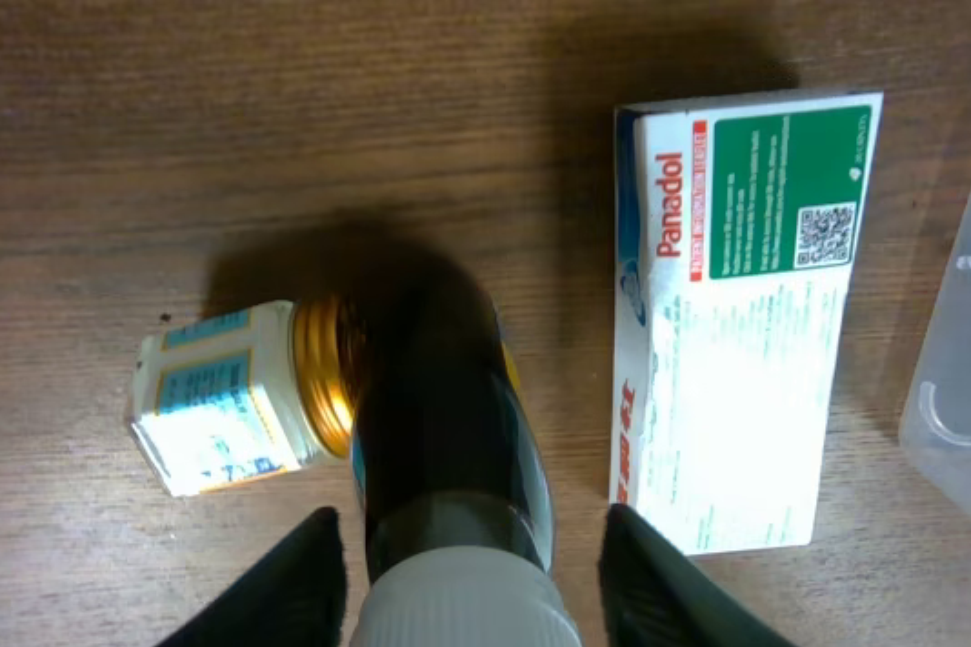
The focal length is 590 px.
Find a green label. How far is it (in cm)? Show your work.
Pixel: (790, 155)
Edge pixels: (790, 115), (790, 269)
Span in pixels = 269 - 115 = 154 px
True span ≈ 3.3 cm
Depth = focal length × true span / span in pixels = 590 × 3.3 / 154 = 12.6 cm
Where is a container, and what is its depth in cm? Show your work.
Pixel: (244, 378)
Edge pixels: (130, 422), (358, 368)
Span in pixels = √((358 - 130)² + (422 - 368)²) = 234 px
True span ≈ 5.1 cm
Depth = focal length × true span / span in pixels = 590 × 5.1 / 234 = 12.9 cm
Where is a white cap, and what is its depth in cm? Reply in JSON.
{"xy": [466, 600], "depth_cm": 6.9}
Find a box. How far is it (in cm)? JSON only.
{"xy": [740, 169], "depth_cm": 12.2}
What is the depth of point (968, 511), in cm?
20.0
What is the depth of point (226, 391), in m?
0.124
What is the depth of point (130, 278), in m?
0.154
